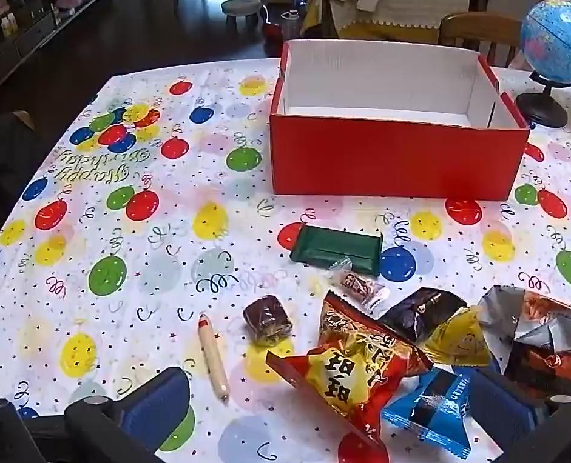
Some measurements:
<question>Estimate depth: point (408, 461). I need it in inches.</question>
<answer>Somewhere near 11.8 in.</answer>
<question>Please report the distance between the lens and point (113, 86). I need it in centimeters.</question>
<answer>That's 75.8 cm.</answer>
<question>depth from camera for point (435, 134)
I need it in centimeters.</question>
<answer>Roughly 43.7 cm.</answer>
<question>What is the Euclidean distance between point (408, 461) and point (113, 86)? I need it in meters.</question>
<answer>Looks like 0.752 m.</answer>
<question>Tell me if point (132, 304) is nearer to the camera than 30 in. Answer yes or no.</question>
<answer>Yes</answer>
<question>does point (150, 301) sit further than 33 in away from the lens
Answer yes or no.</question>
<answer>No</answer>
